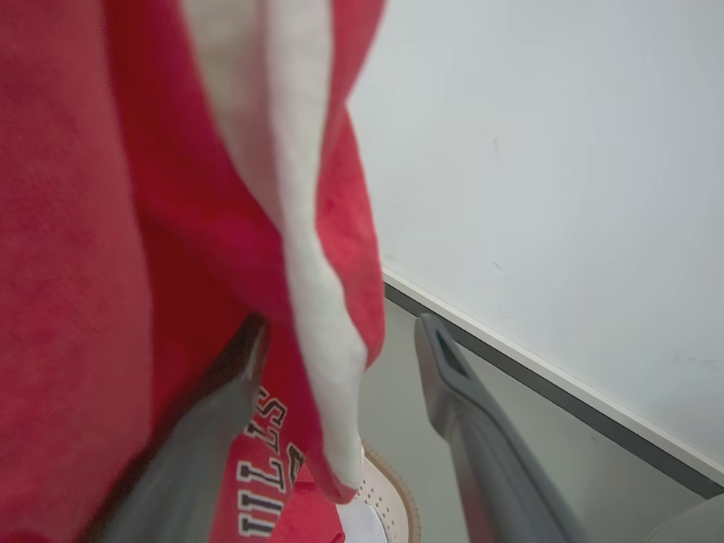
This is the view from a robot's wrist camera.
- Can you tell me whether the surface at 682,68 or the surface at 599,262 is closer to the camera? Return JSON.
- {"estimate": "surface at 682,68"}
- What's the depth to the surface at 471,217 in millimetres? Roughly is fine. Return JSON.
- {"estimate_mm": 635}
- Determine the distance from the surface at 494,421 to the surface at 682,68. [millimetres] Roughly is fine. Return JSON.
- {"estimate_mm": 512}
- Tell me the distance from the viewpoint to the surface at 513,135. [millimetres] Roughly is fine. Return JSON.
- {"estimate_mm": 540}
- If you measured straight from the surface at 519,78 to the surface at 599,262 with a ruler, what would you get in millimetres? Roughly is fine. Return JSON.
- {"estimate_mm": 275}
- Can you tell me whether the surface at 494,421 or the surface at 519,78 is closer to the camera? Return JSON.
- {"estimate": "surface at 494,421"}
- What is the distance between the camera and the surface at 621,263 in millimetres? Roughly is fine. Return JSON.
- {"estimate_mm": 514}
